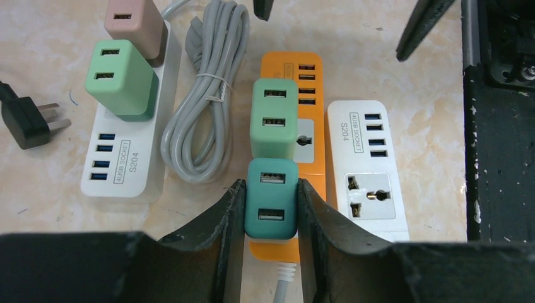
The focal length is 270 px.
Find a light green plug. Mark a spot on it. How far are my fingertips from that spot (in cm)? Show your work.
Where the fingertips would meet: at (271, 187), depth ≈ 14.9 cm
Light green plug: at (274, 116), depth ≈ 14.5 cm
Ahead = object depth - fingertip depth = 14.5 - 14.9 = -0.4 cm
Right of the fingertips ≈ 0.1 cm
Down from the fingertips ≈ -3.8 cm
Straight-line distance = sqrt(ahead^2 + right^2 + down^2) = sqrt((-0.4)^2 + 0.1^2 + (-3.8)^2) = 3.8 cm
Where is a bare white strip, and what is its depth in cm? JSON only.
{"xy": [366, 164], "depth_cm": 20.2}
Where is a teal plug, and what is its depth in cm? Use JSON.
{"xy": [271, 199], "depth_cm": 13.0}
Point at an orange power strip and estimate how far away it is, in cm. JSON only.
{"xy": [278, 66], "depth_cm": 20.8}
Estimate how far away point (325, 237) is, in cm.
7.4
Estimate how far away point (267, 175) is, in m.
0.136
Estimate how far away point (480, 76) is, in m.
0.261
